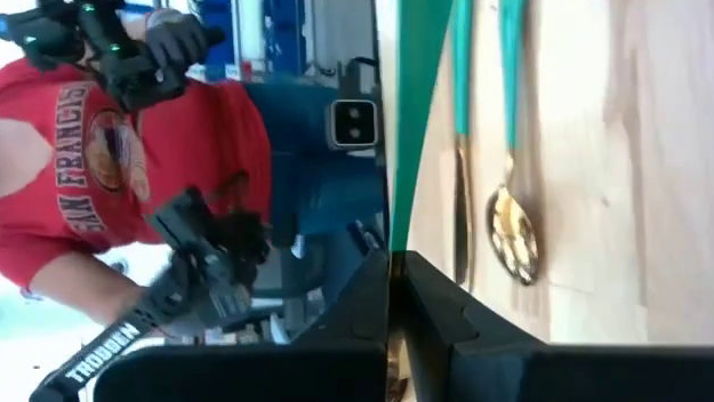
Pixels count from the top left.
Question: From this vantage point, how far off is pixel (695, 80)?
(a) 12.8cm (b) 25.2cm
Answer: a

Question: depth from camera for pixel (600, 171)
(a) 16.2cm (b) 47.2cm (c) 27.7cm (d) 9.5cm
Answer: a

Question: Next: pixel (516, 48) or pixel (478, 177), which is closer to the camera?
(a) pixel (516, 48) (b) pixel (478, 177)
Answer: a

